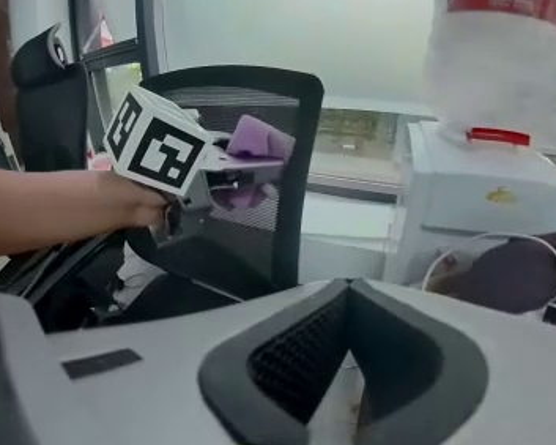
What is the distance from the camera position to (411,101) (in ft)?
2.441

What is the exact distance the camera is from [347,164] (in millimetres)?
1182

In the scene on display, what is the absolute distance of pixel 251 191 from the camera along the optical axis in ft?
1.125

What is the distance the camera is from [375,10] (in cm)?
58.5

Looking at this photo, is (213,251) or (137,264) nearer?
(213,251)

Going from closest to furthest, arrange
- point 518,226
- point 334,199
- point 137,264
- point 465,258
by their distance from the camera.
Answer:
point 518,226 < point 465,258 < point 334,199 < point 137,264

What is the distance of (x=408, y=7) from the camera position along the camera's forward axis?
0.524 meters

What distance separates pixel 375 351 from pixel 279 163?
0.272 m

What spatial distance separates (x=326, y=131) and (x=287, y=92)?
35.24 inches

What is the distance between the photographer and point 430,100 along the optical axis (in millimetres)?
349

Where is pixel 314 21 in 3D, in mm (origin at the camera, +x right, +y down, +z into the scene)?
(94, -765, 708)

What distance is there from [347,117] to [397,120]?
10.04 inches

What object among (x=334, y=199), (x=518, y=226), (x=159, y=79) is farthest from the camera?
(x=334, y=199)

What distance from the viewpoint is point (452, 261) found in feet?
1.222

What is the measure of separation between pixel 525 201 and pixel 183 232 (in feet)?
1.662

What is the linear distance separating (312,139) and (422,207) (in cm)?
21.3

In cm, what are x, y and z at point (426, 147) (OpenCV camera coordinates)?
(26.4, -12.9, 35.7)

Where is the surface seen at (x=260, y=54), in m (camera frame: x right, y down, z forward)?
(-0.114, -0.710, 0.889)

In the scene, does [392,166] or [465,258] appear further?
[392,166]

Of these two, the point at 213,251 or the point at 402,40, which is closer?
the point at 213,251

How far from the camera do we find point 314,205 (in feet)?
3.493

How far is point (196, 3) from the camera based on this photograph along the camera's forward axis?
855 mm

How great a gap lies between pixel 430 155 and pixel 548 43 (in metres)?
0.265
